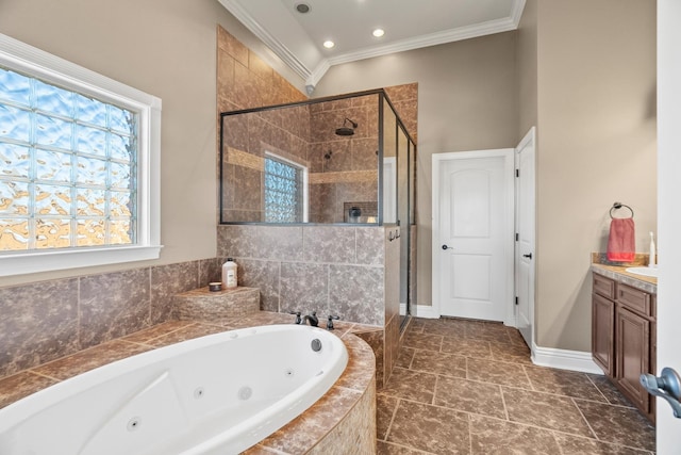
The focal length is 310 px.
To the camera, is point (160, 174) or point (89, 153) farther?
point (160, 174)

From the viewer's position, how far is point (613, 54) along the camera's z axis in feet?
8.04

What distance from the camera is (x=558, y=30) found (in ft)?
8.49

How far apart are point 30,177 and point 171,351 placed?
3.87ft

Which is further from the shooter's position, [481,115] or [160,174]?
[481,115]

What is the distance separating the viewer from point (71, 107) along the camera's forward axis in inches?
71.2

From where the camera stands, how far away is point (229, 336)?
6.40 ft

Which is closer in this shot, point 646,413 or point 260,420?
point 260,420

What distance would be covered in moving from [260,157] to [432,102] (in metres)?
2.29

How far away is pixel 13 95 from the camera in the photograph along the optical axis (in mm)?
1562

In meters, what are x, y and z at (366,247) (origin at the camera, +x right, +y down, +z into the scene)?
(0.19, 0.15, 2.30)

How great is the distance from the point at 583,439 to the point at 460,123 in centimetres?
321

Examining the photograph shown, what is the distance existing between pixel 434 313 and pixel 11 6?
429cm

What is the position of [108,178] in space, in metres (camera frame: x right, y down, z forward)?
(-1.50, -0.32, 2.00)

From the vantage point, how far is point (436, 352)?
2906 millimetres

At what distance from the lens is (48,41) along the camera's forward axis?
1.65 metres

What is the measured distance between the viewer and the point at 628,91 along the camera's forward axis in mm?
2422

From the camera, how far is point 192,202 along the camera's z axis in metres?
2.53

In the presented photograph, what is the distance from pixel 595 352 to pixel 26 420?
3.46m

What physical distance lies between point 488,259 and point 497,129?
1548 mm

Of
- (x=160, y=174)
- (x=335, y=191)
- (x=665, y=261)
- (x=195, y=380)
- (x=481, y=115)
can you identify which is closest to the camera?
(x=665, y=261)

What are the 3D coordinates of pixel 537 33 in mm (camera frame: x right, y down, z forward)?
(1690, -1658, 2648)

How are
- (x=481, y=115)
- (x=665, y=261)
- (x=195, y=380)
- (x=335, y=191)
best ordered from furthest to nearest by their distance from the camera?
(x=481, y=115)
(x=335, y=191)
(x=195, y=380)
(x=665, y=261)
